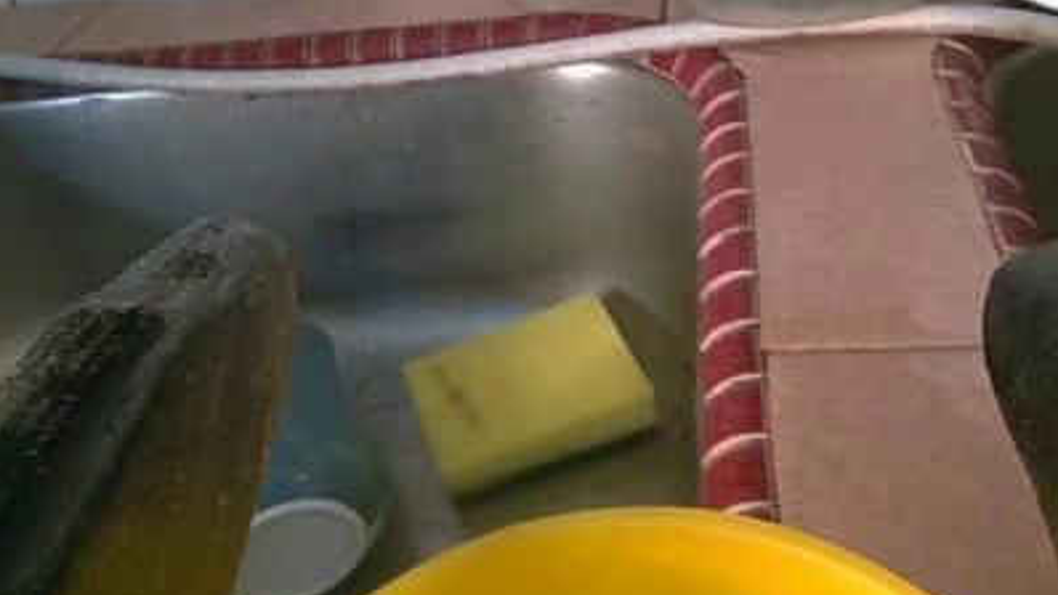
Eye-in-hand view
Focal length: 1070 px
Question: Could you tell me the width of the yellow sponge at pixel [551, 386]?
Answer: 9.0 centimetres

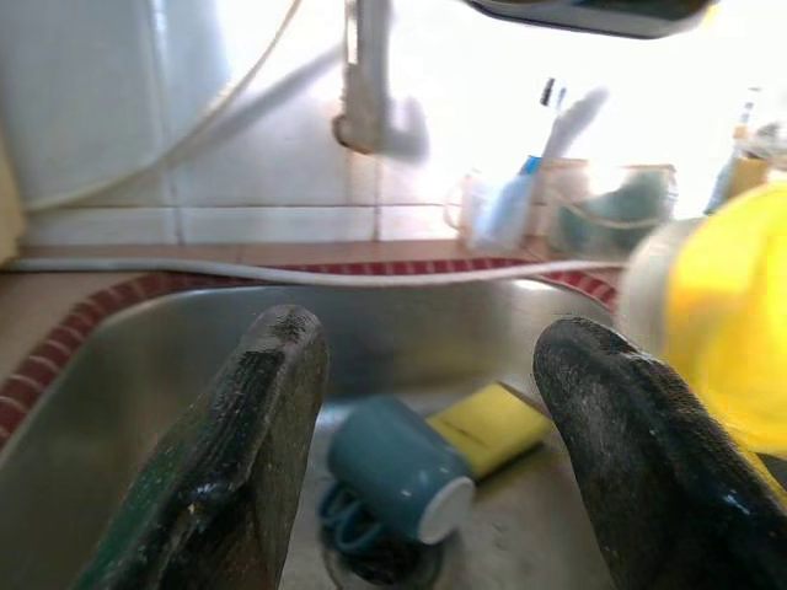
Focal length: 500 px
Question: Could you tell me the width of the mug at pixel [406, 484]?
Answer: 10.7 centimetres

